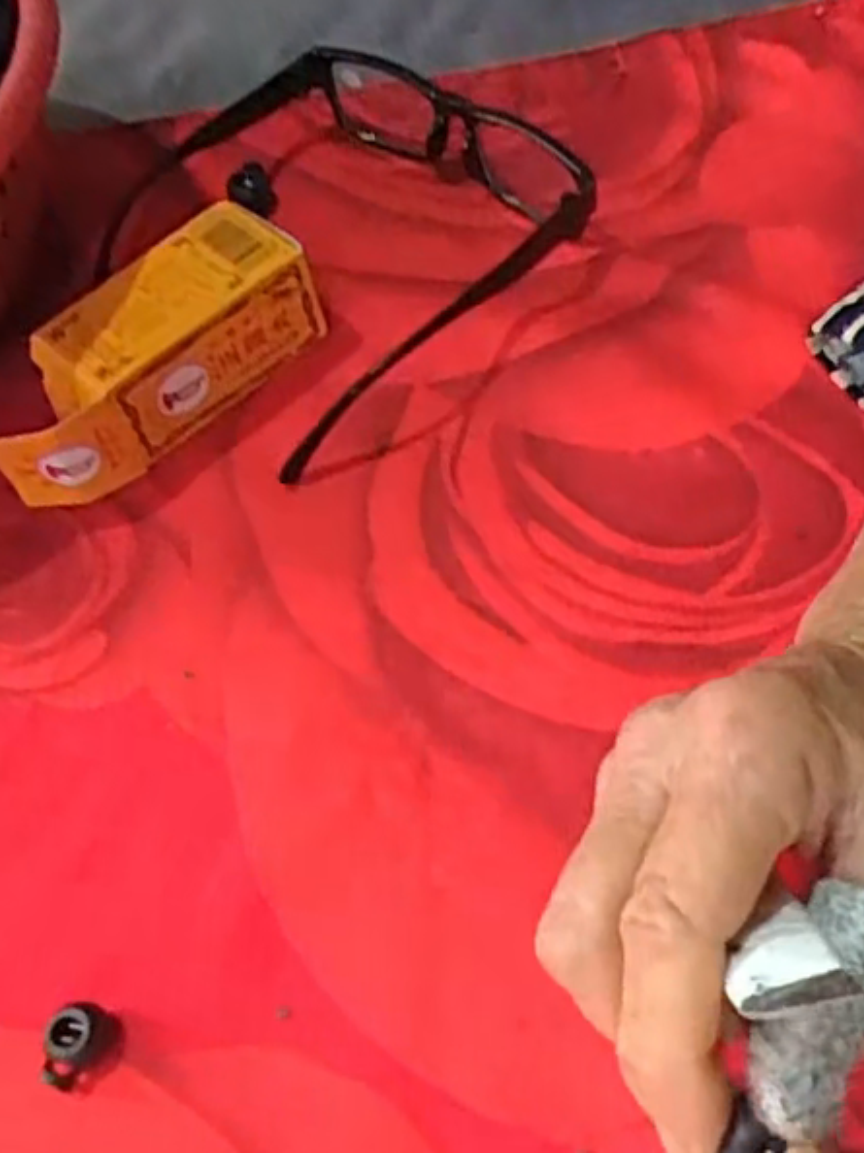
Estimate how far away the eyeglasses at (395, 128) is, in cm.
40.0
